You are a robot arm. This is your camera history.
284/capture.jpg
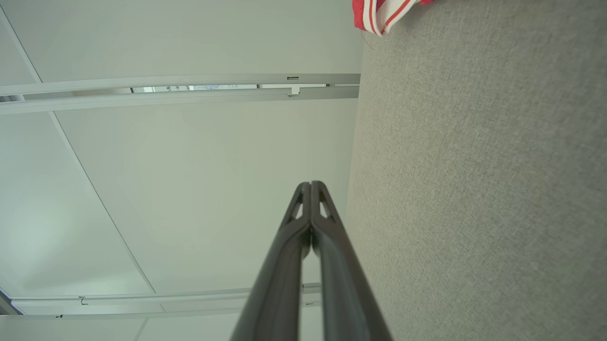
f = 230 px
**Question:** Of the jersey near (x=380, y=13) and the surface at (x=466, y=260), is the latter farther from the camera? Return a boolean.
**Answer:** False

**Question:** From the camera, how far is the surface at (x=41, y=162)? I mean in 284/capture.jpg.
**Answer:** 28.7 inches.

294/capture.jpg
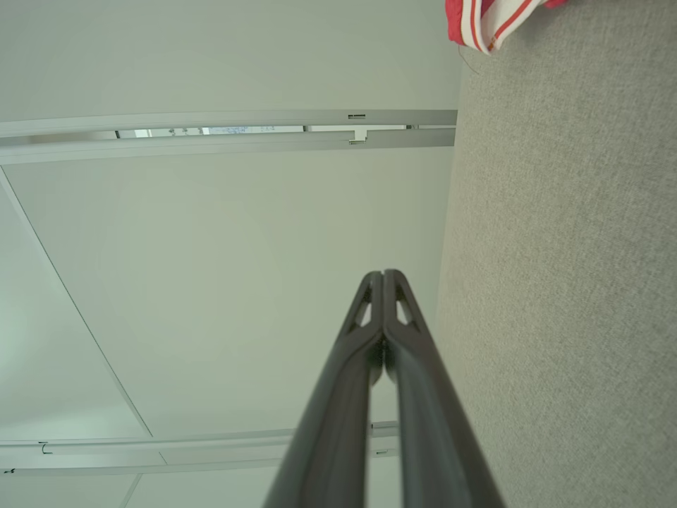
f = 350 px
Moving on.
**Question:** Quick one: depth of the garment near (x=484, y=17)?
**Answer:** 8.2 inches.

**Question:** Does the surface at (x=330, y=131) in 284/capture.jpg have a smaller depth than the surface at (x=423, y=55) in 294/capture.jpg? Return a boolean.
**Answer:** False

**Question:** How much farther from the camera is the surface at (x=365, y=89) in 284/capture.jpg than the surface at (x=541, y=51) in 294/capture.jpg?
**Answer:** 6.9 inches.

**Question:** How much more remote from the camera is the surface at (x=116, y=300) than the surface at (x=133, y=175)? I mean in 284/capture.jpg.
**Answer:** 12.4 inches.

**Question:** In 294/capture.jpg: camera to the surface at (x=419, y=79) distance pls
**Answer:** 25.8 inches.

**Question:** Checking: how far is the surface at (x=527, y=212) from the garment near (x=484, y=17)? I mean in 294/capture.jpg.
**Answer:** 5.1 inches.

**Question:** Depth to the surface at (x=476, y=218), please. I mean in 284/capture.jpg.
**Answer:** 6.5 inches.

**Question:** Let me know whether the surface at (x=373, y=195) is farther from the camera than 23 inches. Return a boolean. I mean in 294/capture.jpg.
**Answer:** True

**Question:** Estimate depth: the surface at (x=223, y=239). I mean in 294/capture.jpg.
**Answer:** 31.6 inches.

